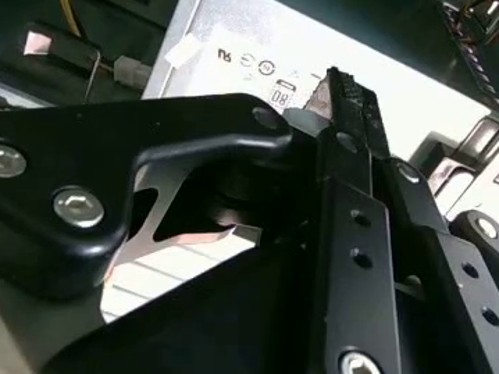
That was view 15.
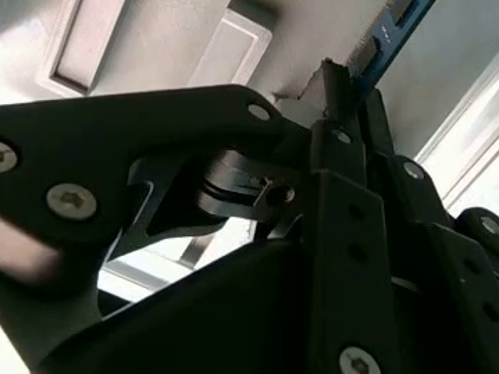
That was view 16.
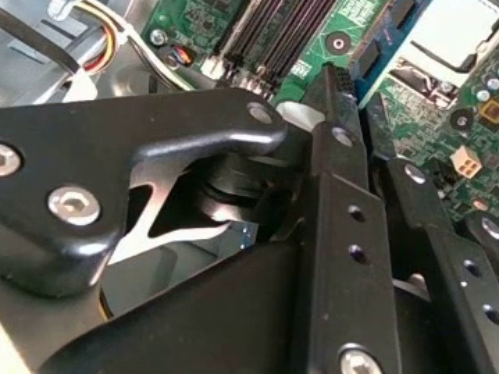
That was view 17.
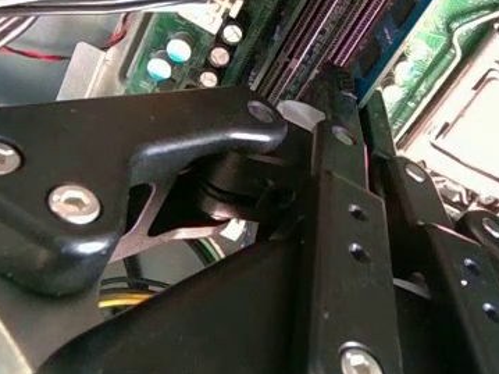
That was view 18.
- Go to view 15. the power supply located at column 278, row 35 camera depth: 0.208 m
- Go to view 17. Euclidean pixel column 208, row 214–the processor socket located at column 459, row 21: 0.174 m
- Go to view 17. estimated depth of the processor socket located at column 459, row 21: 0.233 m
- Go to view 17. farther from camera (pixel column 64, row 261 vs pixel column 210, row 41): pixel column 210, row 41
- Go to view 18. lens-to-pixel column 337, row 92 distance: 0.146 m
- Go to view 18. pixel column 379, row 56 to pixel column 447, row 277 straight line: 0.086 m
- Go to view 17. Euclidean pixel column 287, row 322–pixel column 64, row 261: 0.031 m
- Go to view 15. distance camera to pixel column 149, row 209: 0.100 m
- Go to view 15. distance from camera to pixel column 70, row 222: 0.074 m
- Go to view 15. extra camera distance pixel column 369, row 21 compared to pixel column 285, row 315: 0.153 m
